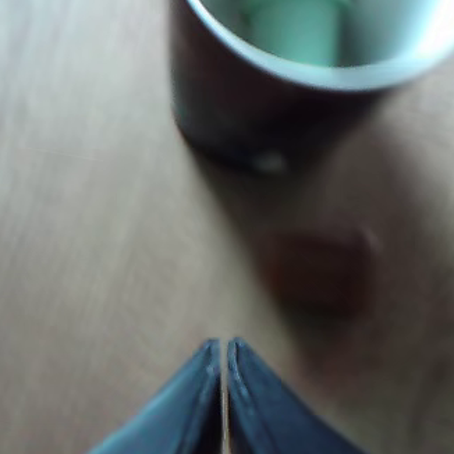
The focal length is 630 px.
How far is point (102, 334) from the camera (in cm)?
20.1
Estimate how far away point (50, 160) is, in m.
0.22
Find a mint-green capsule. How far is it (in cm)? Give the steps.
Pixel: (295, 16)
Endpoints: (239, 3), (342, 25)
Size in the image = sqrt((342 - 239)^2 + (25 - 3)^2) = 105 px
Actual size: about 3.4 cm
Depth = focal length * actual size / size in the image = 630 * 3.4 / 105 = 20.4 cm
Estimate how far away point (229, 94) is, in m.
0.17
